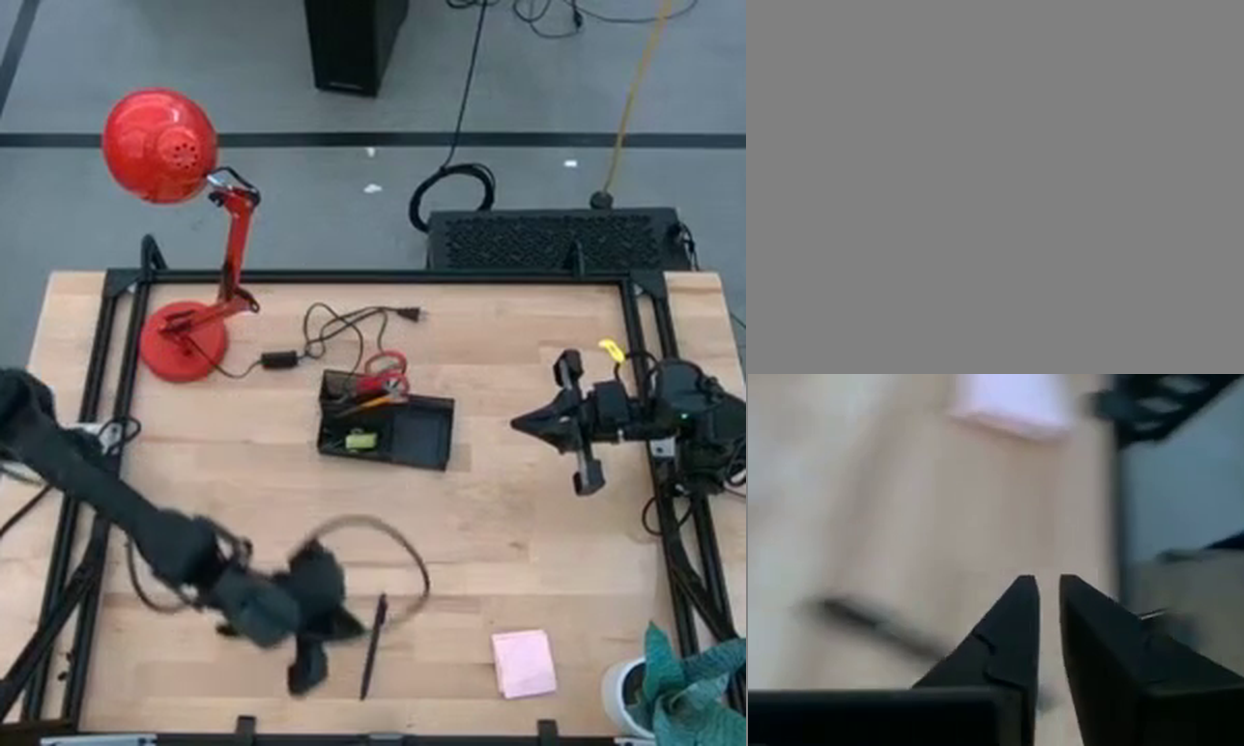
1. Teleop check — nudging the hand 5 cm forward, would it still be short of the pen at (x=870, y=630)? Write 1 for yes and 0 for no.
1
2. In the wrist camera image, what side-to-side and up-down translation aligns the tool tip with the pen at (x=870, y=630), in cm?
I'd say 8.0 cm left and 8.0 cm down.
